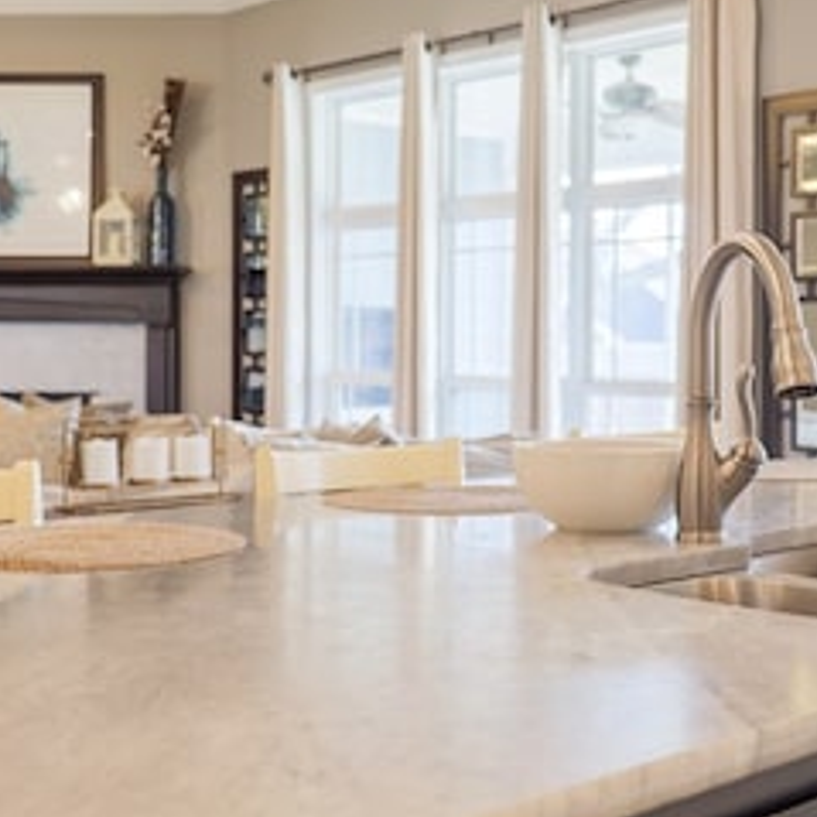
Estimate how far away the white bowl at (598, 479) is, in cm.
181.4
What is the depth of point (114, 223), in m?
6.980
